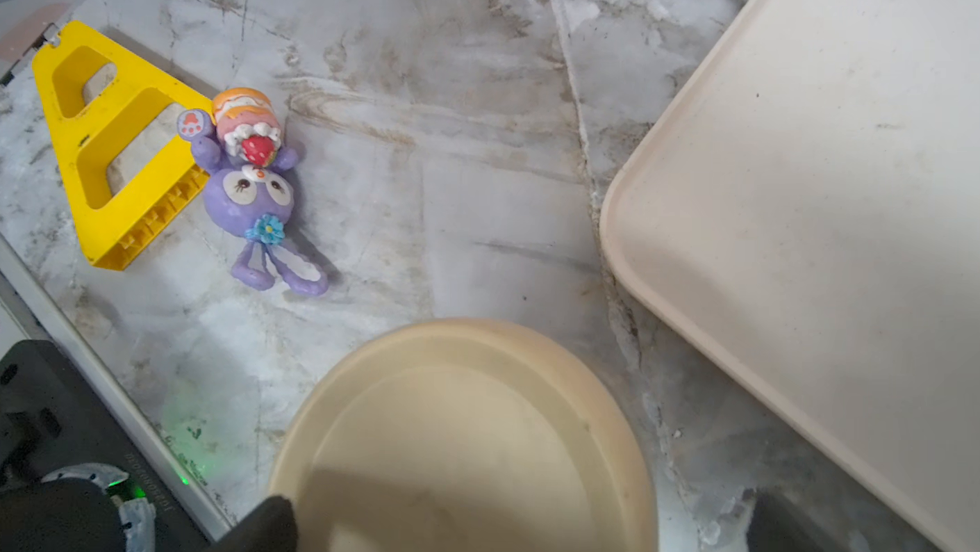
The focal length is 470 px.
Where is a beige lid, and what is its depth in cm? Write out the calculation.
Position in the image: (462, 477)
Edges: (287, 496), (653, 496)
Span in the image = 653 − 287 = 366 px
Real span ≈ 7.4 cm
Distance from the camera = focal length × real span ÷ span in the image = 470 × 7.4 ÷ 366 = 9.5 cm
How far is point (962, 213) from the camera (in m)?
0.189
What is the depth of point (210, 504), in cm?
21.1
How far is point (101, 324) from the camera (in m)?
0.236
